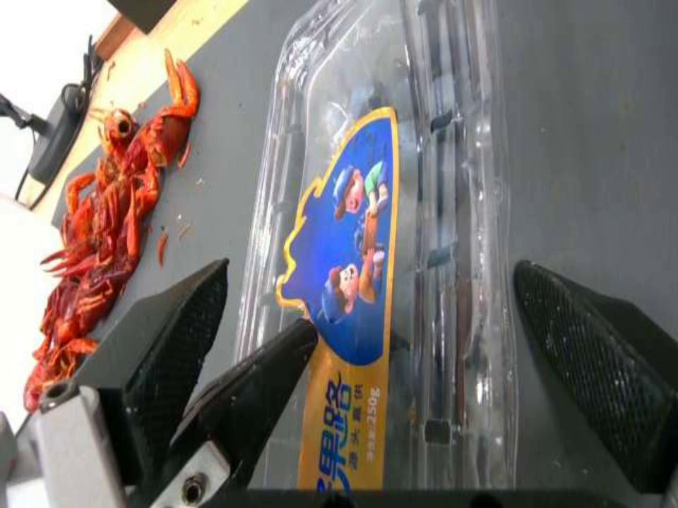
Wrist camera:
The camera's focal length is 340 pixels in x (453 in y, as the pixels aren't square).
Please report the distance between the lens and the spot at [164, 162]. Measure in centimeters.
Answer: 29.9 centimeters
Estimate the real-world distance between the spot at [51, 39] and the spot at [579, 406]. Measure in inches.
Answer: 36.7 inches
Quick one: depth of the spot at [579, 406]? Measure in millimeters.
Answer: 90 millimeters
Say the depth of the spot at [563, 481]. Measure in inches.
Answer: 4.0 inches
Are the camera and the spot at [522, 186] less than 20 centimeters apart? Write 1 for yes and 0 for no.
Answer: 1
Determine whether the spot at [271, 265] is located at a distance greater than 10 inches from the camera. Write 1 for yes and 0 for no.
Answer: 0
